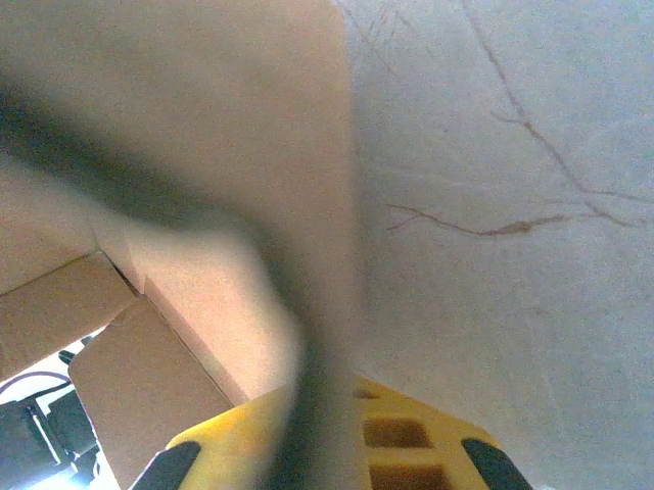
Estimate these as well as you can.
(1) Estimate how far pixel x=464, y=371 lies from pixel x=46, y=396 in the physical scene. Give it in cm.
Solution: 46.2
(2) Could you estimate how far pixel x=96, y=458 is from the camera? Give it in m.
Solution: 0.410
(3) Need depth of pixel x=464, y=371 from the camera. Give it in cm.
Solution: 7.9
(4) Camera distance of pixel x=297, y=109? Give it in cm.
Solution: 8.0
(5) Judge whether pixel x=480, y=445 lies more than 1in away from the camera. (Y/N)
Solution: Y
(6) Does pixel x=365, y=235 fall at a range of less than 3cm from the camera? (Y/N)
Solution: N
